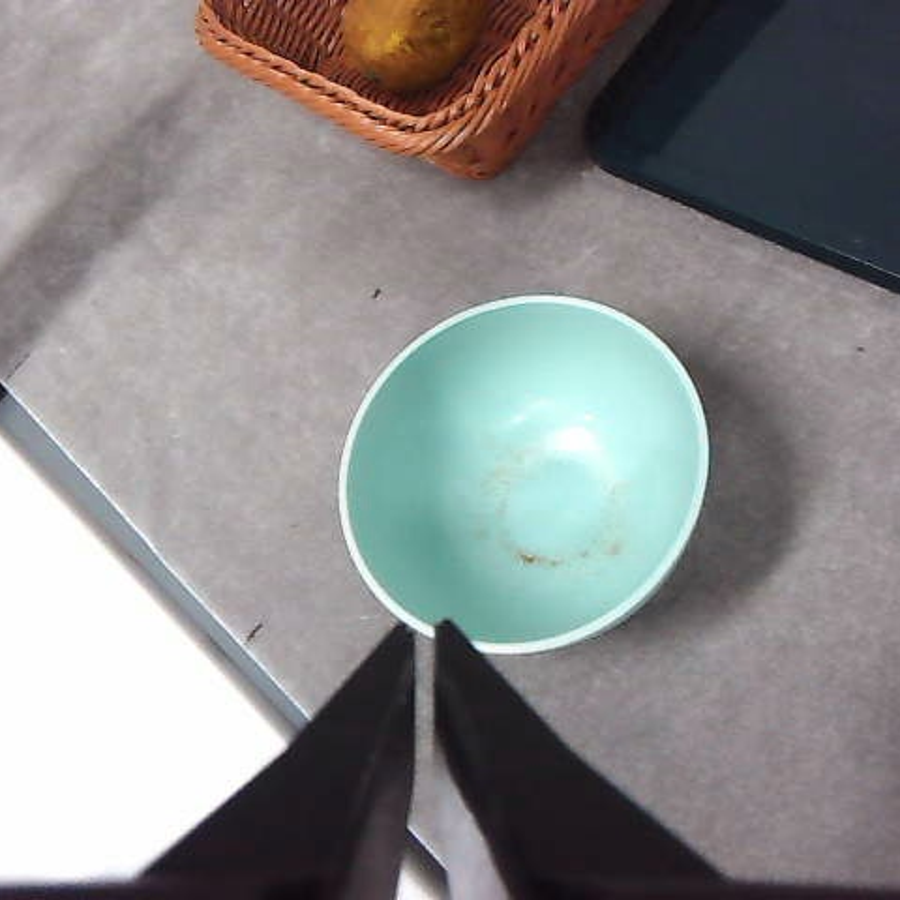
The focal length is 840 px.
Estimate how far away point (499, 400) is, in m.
0.320
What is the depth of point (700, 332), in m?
0.319
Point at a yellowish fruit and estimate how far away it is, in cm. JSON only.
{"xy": [409, 38], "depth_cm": 37.2}
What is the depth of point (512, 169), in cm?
38.0
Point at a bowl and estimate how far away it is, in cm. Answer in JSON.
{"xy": [524, 467], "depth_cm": 32.5}
